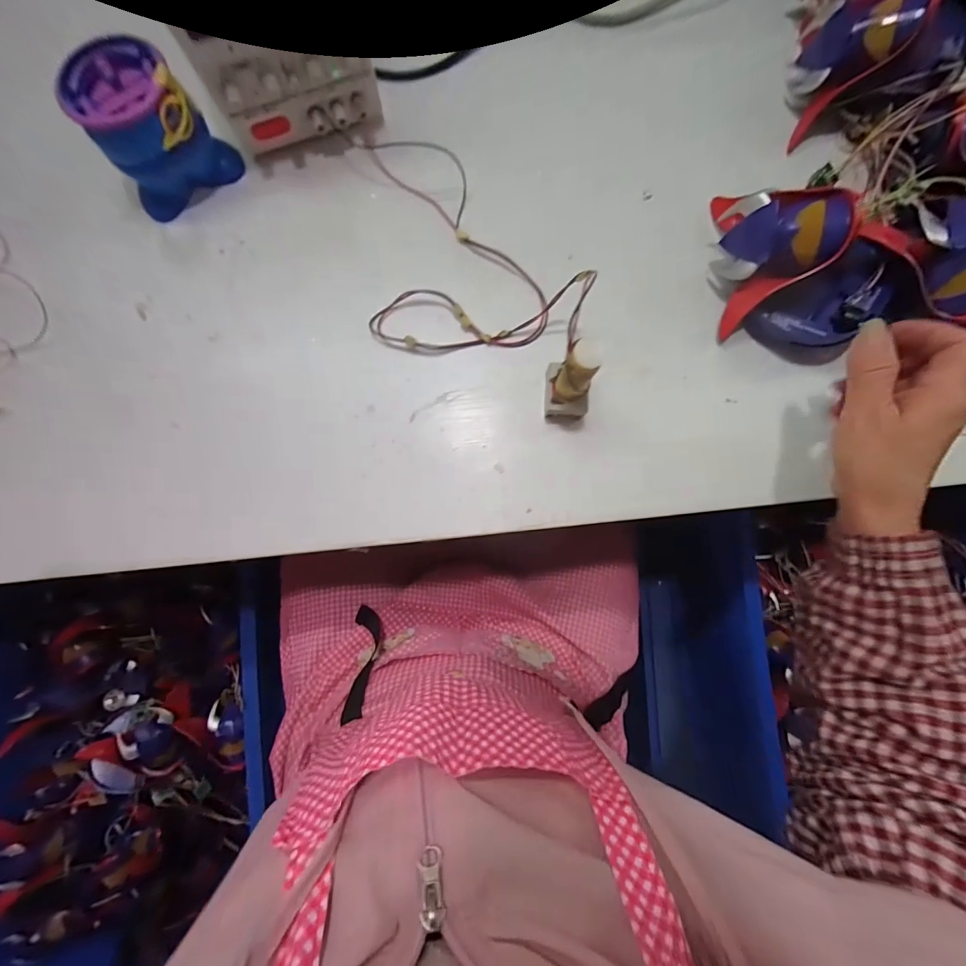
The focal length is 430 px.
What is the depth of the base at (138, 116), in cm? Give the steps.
Opposite edges: (82, 44), (199, 190)
Actual span: about 15.4 cm
Apparent span = sqrt((199 - 82)^2 + (190 - 44)^2) = 187 px
Depth = focal length * actual span / apparent span = 430 * 15.4 / 187 = 35.4 cm
